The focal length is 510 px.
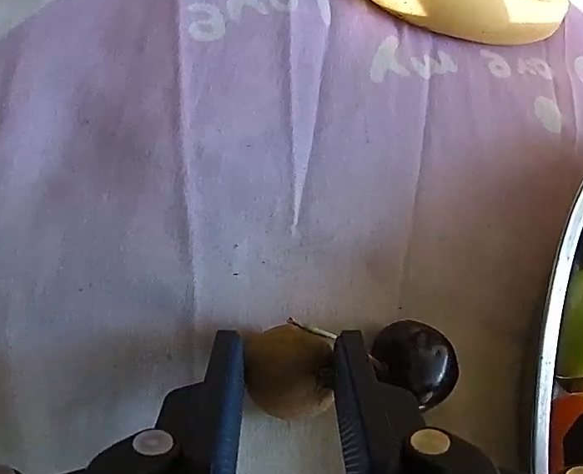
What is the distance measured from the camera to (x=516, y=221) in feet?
0.600

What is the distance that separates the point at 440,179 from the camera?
173mm

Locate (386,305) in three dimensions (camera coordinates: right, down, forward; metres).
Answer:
(0.029, 0.021, 0.156)

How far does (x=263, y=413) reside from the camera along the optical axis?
0.445 feet

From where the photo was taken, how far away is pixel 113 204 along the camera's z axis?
132 mm

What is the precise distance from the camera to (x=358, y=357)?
0.109m

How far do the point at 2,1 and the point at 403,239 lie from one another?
0.492 ft

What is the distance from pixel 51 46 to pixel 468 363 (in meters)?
0.167

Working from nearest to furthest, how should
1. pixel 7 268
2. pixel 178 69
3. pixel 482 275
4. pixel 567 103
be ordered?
pixel 7 268
pixel 178 69
pixel 482 275
pixel 567 103

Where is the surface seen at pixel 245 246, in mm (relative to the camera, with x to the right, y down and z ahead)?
(-13, 3, 143)

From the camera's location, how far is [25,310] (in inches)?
4.63

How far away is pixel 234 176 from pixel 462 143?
0.294 ft

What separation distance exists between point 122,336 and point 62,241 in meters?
0.029

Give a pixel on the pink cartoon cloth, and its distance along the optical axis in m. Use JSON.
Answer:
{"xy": [251, 176], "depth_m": 0.147}

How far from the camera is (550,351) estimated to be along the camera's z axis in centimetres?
13.9

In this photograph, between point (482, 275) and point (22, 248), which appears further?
point (482, 275)

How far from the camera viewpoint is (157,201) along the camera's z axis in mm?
136

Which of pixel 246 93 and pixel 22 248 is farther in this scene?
pixel 246 93
